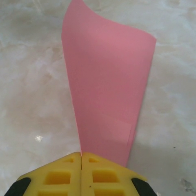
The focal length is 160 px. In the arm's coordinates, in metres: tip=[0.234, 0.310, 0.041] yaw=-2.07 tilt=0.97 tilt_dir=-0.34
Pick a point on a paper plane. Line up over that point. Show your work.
Paper plane: pixel (107, 81)
Going straight down, the gripper lands at: (91, 166)
Gap right in the image ~ 0.017 m
Gap up in the image ~ 0.074 m
Image right, in the arm's axes = (cos(yaw), sin(yaw)) = (cos(-2.07), sin(-2.07)) = (-0.479, -0.878)
Image up, in the arm's axes = (-sin(yaw), cos(yaw)) = (0.878, -0.479)
Move = gap right * image right + gap up * image up = 0.017 * (-0.479, -0.878) + 0.074 * (0.878, -0.479) = (0.057, -0.050) m
New position = tip + move = (0.234, 0.310) + (0.057, -0.050) = (0.291, 0.260) m
Length of the move = sqrt(0.057**2 + (-0.050)**2) = 0.076 m
Lined up to begin with (within 0.02 m)? 0.076 >= 0.02, so no
